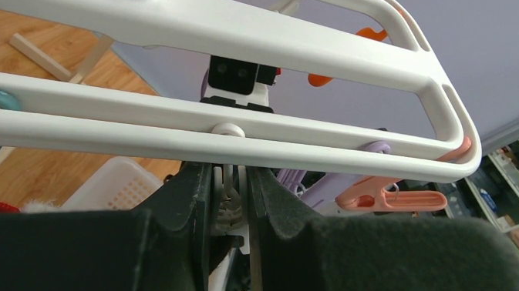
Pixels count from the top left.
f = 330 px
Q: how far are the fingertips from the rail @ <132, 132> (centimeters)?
The rail @ <132, 132> lies roughly 6.4 centimeters from the fingertips.
